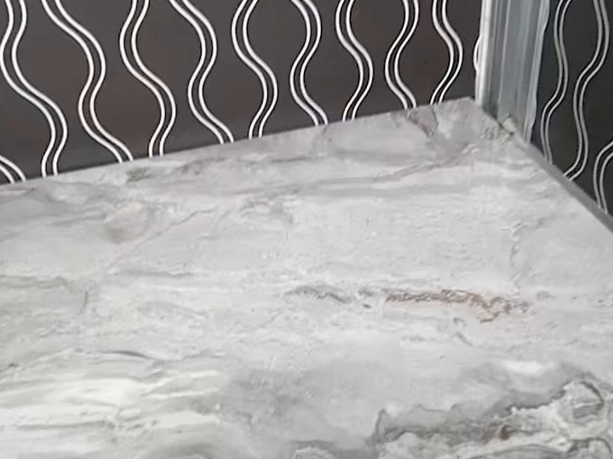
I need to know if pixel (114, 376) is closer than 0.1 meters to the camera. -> no
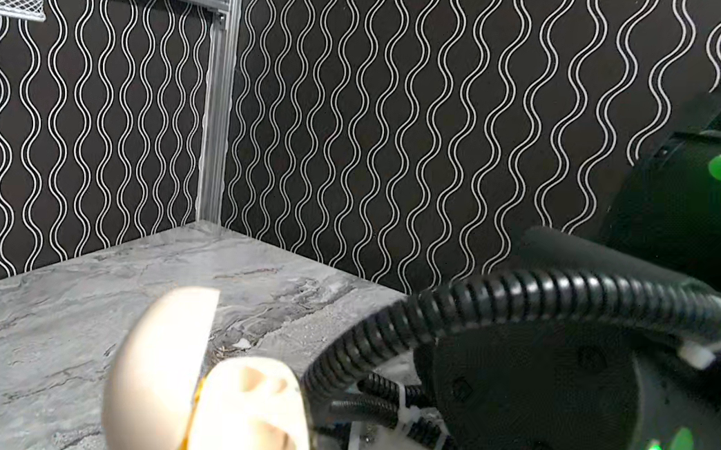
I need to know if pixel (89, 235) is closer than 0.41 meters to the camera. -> no
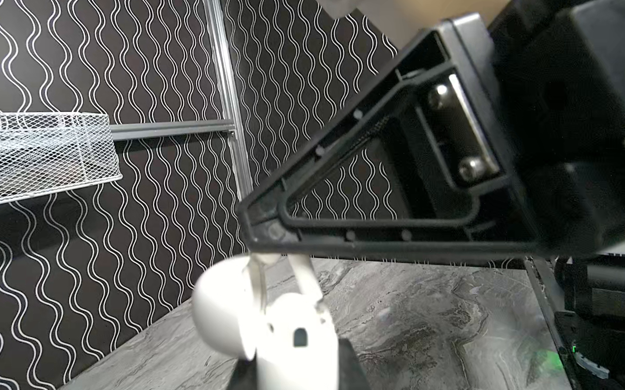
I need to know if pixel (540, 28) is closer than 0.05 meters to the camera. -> no
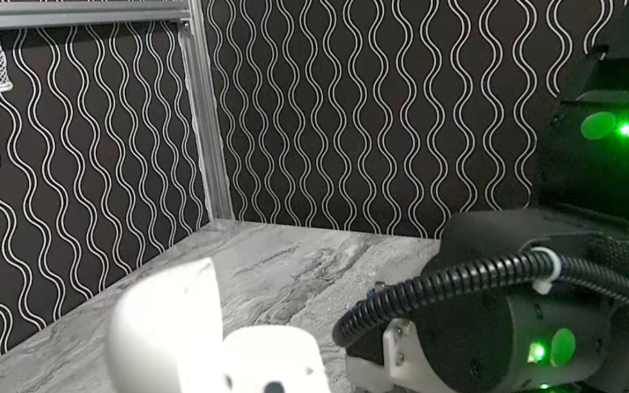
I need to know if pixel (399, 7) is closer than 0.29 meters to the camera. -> no
